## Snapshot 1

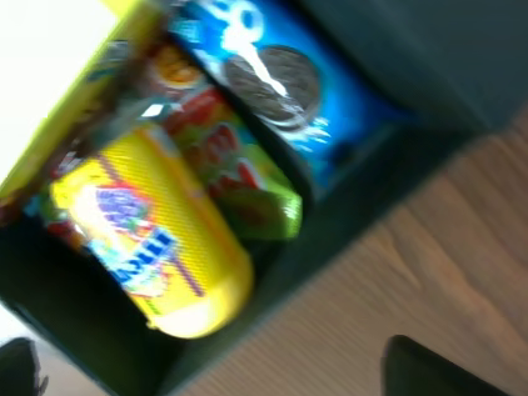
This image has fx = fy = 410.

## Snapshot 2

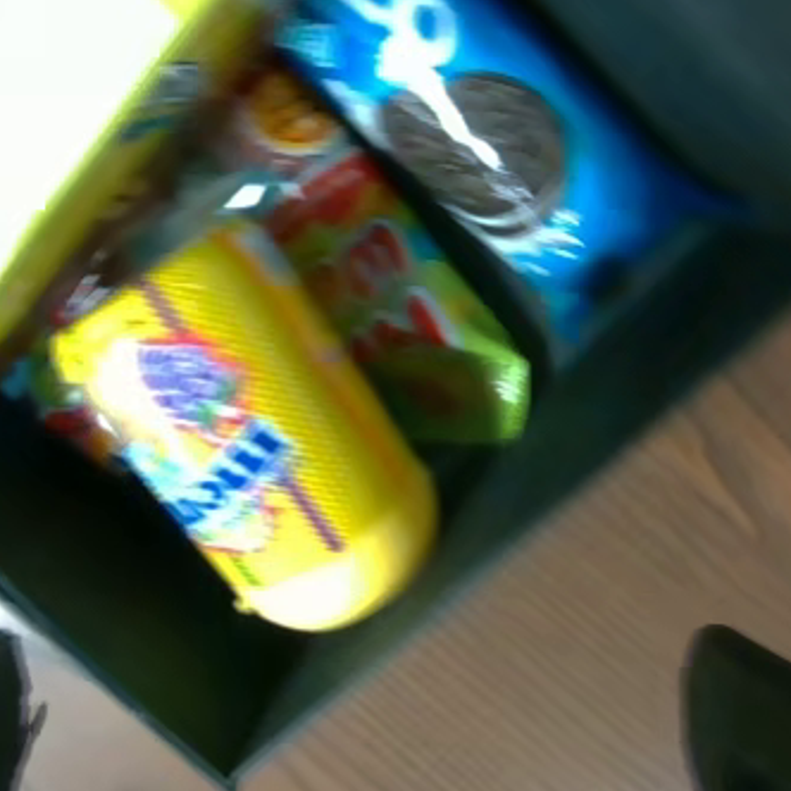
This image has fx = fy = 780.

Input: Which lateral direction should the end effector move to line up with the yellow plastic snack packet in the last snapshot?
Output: left
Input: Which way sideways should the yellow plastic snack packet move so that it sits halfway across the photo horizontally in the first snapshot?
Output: right
